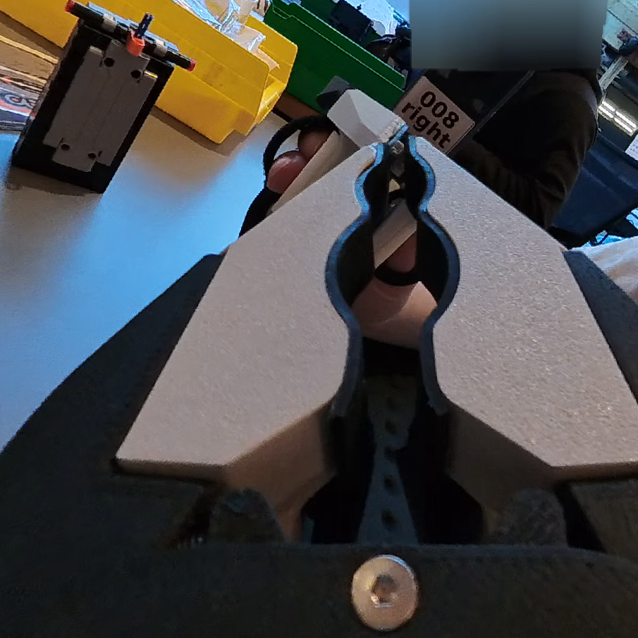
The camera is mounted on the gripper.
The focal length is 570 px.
Operator: Estimate the camera's range to point (43, 167).
Robot: 38.3 centimetres
Operator: Which is more close to camera, point (494, 379) or point (381, 408)?
Robot: point (494, 379)
Operator: the depth at point (533, 139)?
Robot: 106.8 centimetres
Operator: More than 3 centimetres between the camera and point (345, 585)?
Robot: yes
